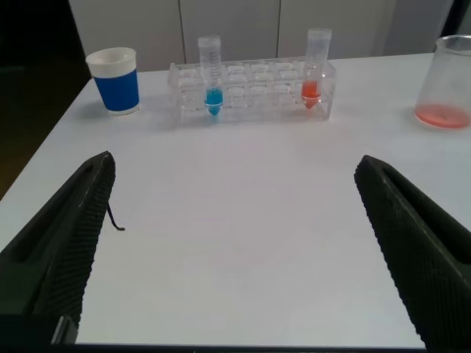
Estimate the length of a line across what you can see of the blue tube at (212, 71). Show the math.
Actual size ≈ 11.0 cm
Endpoints: (208, 37), (217, 115)
Size in pixels = √((217 - 208)² + (115 - 37)²) = 79 px
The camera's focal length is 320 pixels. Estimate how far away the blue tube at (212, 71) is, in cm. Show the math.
Depth = focal length · actual size / size in pixels = 320 · 11.0 / 79 = 44.6 cm
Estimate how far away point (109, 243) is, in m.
0.322
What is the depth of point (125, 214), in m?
0.353
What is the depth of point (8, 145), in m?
1.945
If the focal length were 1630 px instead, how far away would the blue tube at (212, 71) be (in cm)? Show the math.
Depth = focal length · actual size / size in pixels = 1630 · 11.0 / 79 = 227.0 cm
